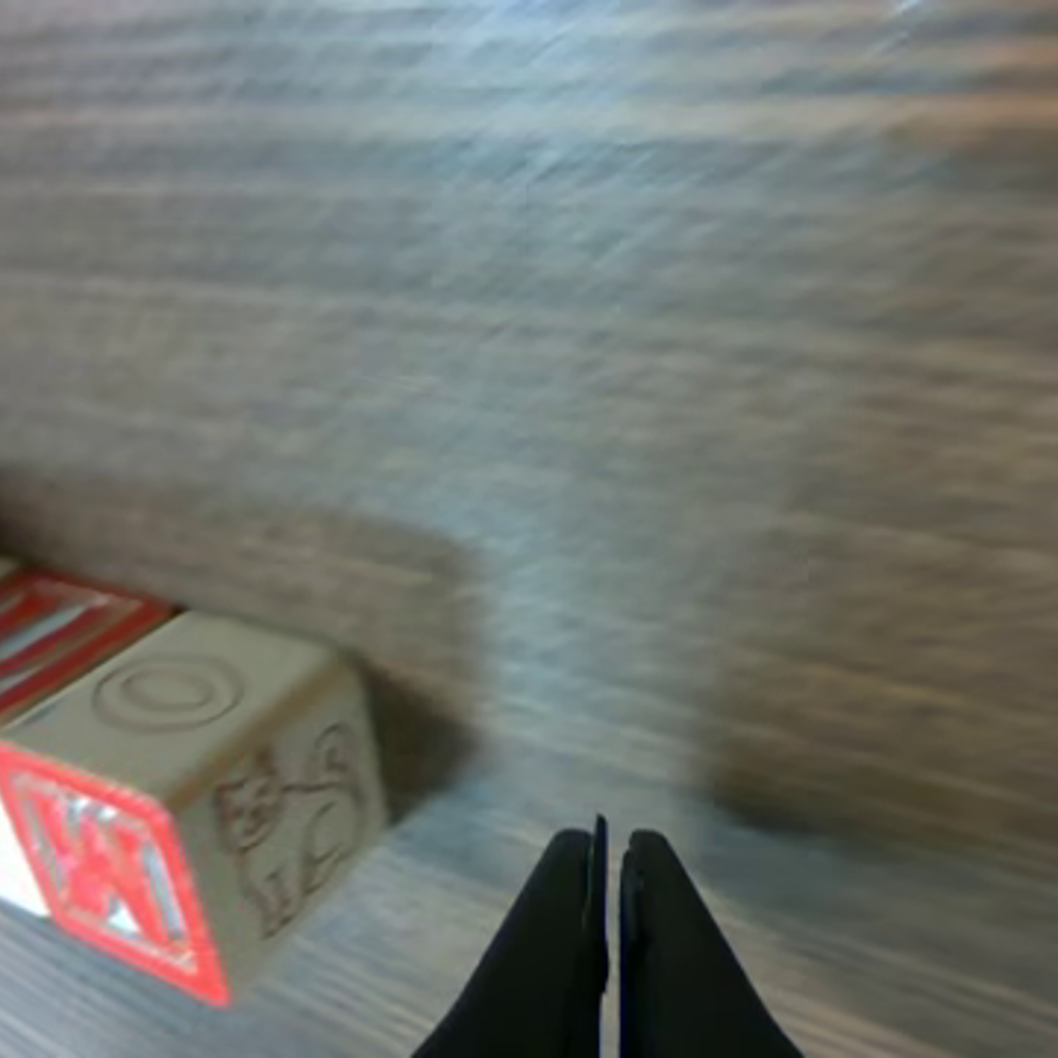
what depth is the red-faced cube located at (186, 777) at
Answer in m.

around 0.099 m

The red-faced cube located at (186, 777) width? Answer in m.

around 0.044 m

